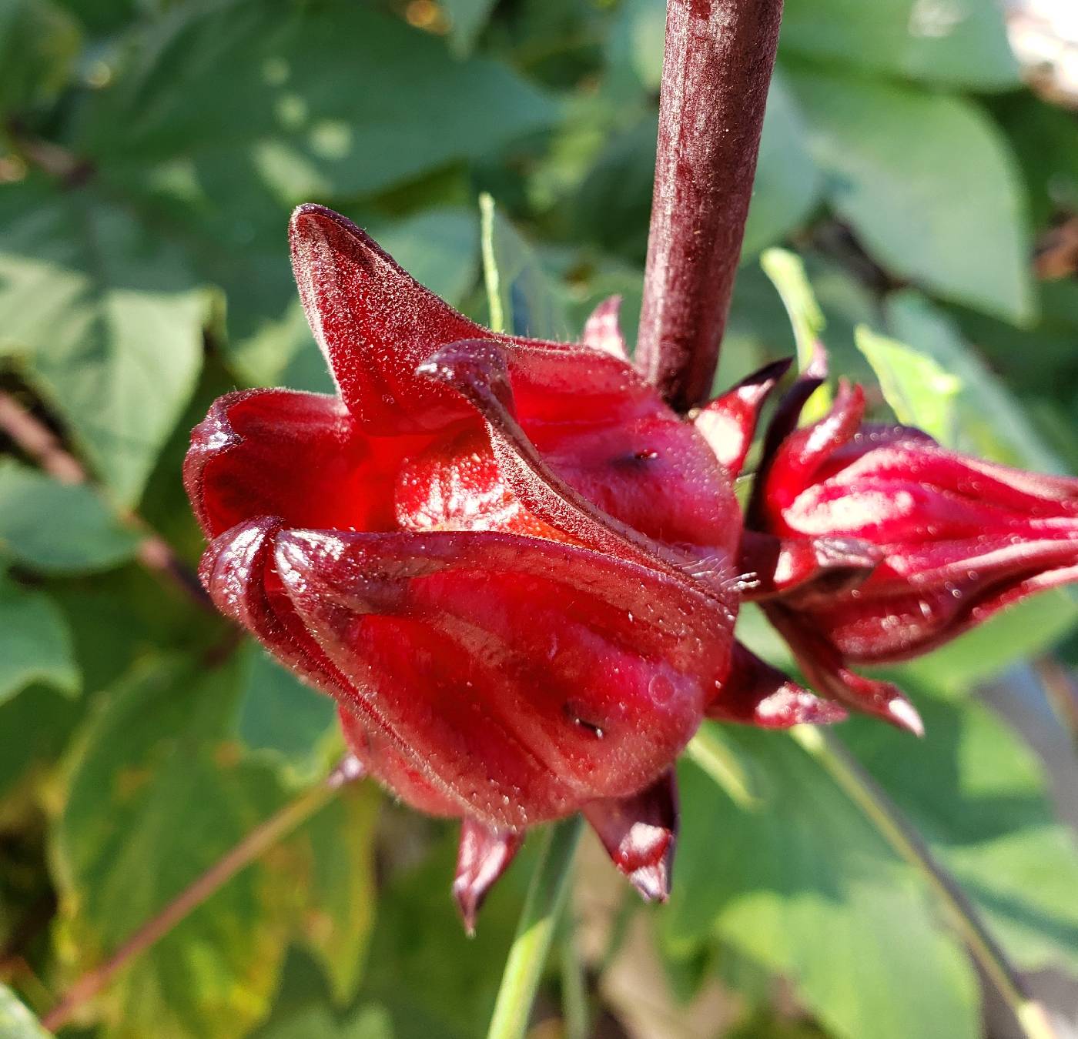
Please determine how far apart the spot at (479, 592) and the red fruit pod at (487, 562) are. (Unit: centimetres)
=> 0.3cm
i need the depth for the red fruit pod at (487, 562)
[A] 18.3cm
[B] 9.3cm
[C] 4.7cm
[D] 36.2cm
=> [B] 9.3cm
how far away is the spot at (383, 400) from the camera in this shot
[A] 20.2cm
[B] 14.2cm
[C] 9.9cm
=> [C] 9.9cm
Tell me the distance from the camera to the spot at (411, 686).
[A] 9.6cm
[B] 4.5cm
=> [A] 9.6cm
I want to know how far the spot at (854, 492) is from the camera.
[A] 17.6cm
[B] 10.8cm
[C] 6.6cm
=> [B] 10.8cm
